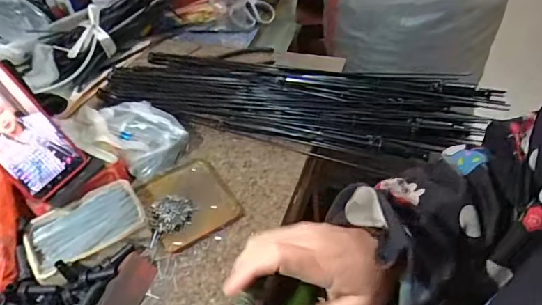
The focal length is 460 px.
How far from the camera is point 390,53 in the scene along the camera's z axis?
1128mm

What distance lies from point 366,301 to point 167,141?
38.2cm

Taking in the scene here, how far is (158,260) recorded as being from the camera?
529 mm

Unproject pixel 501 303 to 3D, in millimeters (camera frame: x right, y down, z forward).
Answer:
(152, 100, 303)

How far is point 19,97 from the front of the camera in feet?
1.708

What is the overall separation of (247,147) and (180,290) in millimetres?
224

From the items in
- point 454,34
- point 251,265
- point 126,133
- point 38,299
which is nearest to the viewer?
point 251,265

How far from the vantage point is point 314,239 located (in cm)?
31.6

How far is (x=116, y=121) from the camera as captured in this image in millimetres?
639

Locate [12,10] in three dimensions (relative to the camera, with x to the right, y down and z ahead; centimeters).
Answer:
(-43.2, -23.8, 77.0)

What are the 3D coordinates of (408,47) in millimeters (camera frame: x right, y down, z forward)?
(326, -250, 1089)

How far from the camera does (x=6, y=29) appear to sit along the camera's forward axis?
2.369 feet

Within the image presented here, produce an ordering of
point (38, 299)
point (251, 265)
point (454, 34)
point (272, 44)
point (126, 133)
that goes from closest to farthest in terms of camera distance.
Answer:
point (251, 265), point (38, 299), point (126, 133), point (454, 34), point (272, 44)

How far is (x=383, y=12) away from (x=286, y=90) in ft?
1.708

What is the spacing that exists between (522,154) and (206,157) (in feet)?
1.295

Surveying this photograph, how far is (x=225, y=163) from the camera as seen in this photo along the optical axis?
63.0 centimetres

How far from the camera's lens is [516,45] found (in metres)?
1.303

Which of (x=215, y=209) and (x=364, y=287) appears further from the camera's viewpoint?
(x=215, y=209)

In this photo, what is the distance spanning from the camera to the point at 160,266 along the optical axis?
52.4 centimetres

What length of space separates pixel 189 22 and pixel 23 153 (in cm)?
54.6

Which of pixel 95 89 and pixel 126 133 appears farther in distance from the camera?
pixel 95 89

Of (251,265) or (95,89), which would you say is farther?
(95,89)

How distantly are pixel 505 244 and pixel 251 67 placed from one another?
493mm
